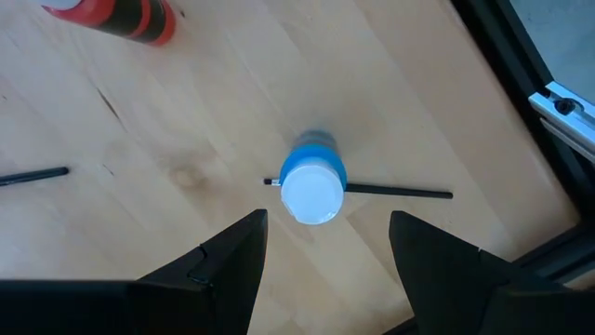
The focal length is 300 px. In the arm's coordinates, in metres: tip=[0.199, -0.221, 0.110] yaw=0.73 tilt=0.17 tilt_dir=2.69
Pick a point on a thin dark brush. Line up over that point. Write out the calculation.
Thin dark brush: at (400, 194)
Spot straight below the gripper: (327, 206)
Error right in the picture ≈ 0.058 m
Error up in the picture ≈ -0.021 m, after correcting for the viewing angle (in raw pixels, the point is above the landing spot)
Picture right, in the arm's axes = (cos(yaw), sin(yaw)) = (cos(0.73), sin(0.73)) = (0.745, 0.667)
Picture up, in the arm's axes = (-sin(yaw), cos(yaw)) = (-0.667, 0.745)
Move = error right × picture right + error up × picture up = 0.058 × (0.745, 0.667) + (-0.021) × (-0.667, 0.745) = (0.057, 0.023) m
New position = tip + move = (0.199, -0.221) + (0.057, 0.023) = (0.256, -0.198) m
Distance to move = √(0.057² + 0.023²) = 0.061 m
Lined up before moving (within 0.02 m)? 0.061 ≥ 0.02, so no
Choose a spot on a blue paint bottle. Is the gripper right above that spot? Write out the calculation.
Blue paint bottle: at (312, 179)
Spot straight below the gripper: (327, 206)
Error right in the picture ≈ -0.006 m
Error up in the picture ≈ 0.012 m
Picture right, in the arm's axes = (cos(yaw), sin(yaw)) = (cos(0.73), sin(0.73)) = (0.745, 0.667)
Picture up, in the arm's axes = (-sin(yaw), cos(yaw)) = (-0.667, 0.745)
Move = error right × picture right + error up × picture up = -0.006 × (0.745, 0.667) + 0.012 × (-0.667, 0.745) = (-0.012, 0.005) m
New position = tip + move = (0.199, -0.221) + (-0.012, 0.005) = (0.187, -0.216) m
Distance to move = √((-0.012)² + 0.005²) = 0.013 m
Lined up (within 0.02 m)? 0.013 < 0.02, so yes
